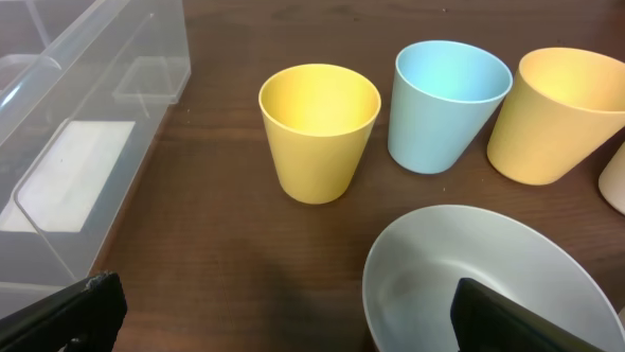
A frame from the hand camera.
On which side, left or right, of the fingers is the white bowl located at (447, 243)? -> The answer is right.
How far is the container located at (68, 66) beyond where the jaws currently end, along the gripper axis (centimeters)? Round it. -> Roughly 10 centimeters.
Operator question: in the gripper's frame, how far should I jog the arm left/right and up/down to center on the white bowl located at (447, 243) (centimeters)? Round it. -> Shift 10 centimeters right and 6 centimeters down.
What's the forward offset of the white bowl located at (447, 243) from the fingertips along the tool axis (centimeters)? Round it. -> Something like 11 centimeters.
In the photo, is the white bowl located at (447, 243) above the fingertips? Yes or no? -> Yes.
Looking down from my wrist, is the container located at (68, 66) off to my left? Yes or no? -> Yes.
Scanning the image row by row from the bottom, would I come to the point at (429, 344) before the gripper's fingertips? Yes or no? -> Yes.
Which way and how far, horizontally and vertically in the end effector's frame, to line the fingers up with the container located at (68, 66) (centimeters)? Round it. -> You'd move 11 centimeters left and 5 centimeters up.
